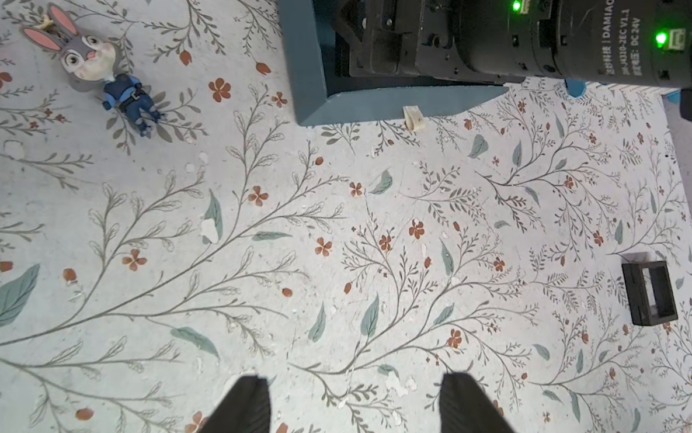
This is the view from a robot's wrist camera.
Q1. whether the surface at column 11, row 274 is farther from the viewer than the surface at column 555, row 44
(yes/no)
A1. yes

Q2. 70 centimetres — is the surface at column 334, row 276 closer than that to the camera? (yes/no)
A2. yes

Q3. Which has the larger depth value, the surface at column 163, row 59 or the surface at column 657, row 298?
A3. surface at column 657, row 298

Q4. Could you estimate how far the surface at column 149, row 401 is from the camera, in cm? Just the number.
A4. 24.7

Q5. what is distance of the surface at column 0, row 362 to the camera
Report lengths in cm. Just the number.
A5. 22.0

